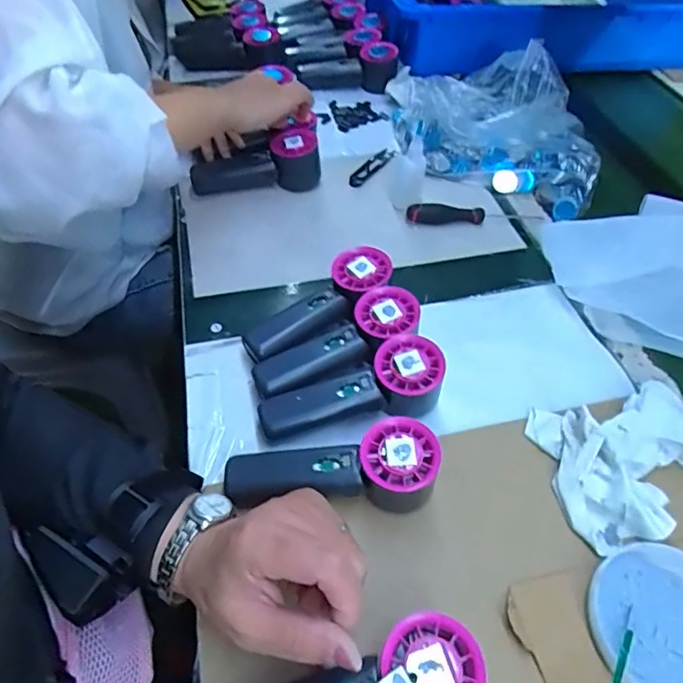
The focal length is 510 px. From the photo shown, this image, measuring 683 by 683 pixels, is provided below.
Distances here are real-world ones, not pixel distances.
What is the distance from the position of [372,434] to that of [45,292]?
0.468m

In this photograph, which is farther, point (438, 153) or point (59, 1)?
point (438, 153)

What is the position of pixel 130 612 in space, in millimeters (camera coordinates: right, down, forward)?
(-161, 206, 387)

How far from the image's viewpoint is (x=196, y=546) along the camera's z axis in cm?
32.1

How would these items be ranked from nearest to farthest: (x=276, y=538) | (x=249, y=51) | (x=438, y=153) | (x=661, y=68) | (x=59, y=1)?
(x=276, y=538) → (x=59, y=1) → (x=438, y=153) → (x=249, y=51) → (x=661, y=68)

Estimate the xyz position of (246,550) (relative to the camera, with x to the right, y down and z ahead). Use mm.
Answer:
(-50, 110, 268)

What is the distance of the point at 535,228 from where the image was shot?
60.2 cm

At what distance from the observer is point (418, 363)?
0.412 meters

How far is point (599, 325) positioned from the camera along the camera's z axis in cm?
51.5

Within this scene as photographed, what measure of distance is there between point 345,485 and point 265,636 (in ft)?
0.408

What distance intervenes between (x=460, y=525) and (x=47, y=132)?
46.1 centimetres

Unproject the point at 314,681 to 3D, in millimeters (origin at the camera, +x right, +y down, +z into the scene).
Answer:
(-16, 198, 296)

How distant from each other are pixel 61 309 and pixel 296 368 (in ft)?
1.224

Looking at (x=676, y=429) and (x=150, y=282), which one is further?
(x=150, y=282)

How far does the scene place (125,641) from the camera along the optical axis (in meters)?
0.375

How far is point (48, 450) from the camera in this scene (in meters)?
0.347

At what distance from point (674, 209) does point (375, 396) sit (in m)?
0.440

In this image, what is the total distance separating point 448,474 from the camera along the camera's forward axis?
46.3 centimetres

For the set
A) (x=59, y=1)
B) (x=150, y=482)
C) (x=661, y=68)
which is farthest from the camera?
(x=661, y=68)

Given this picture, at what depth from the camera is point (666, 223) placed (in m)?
0.582

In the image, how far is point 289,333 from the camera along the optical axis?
0.456 meters

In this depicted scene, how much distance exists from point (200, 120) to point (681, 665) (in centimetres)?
62.9

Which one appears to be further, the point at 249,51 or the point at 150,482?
the point at 249,51
